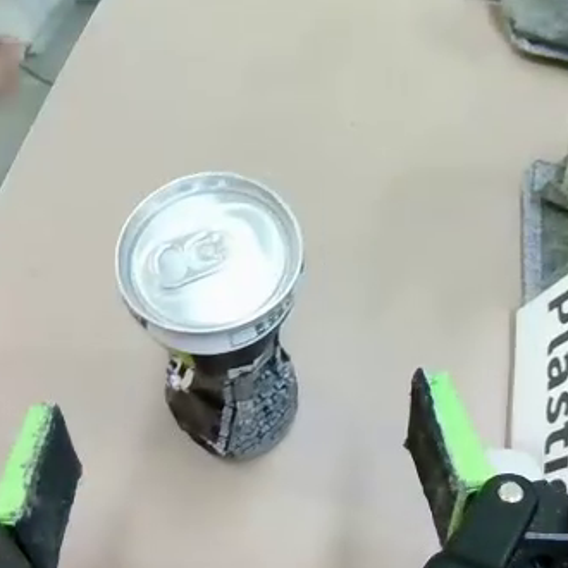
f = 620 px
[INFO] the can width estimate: 42 mm
